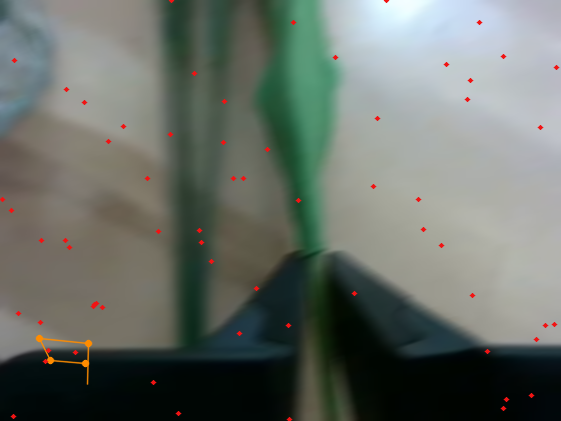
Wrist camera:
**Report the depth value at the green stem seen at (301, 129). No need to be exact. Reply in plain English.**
The estimated depth of the green stem seen at (301, 129) from the camera is 108mm.

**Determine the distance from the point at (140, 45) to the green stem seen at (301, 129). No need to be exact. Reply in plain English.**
Straight-line distance, the point at (140, 45) to the green stem seen at (301, 129): 75mm.

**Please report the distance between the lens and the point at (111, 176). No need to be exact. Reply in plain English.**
The depth at the point at (111, 176) is 128mm.

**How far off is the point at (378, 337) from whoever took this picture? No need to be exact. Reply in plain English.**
In this image, the depth of the point at (378, 337) is roughly 66mm.

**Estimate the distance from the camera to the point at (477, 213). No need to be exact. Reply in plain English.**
The range from the camera to the point at (477, 213) is 135mm.

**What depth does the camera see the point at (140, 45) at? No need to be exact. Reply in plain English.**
The distance between the lens and the point at (140, 45) is 139mm.

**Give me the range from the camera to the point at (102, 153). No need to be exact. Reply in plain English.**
The distance from the camera to the point at (102, 153) is 130mm.

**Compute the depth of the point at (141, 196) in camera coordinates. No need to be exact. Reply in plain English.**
The z-distance from the camera to the point at (141, 196) is 127mm.

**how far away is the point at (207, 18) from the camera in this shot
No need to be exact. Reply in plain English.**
In camera coordinates, the point at (207, 18) has a depth of 141mm.

